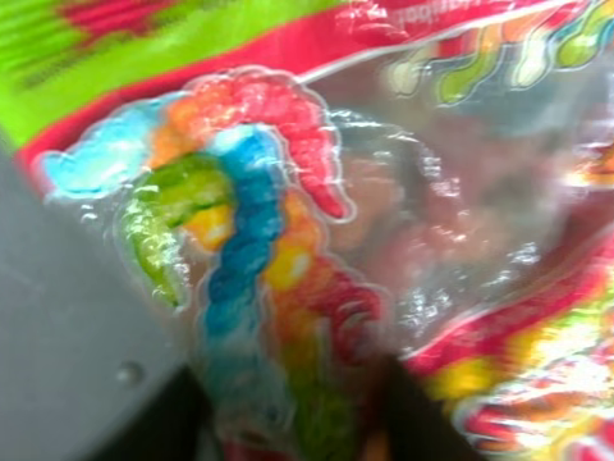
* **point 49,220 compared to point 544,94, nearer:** Point 49,220
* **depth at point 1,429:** 9.0 centimetres
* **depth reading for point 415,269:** 9.7 centimetres
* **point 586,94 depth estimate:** 10.8 centimetres
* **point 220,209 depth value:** 8.3 centimetres
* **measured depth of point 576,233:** 10.8 centimetres
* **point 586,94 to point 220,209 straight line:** 9.7 centimetres
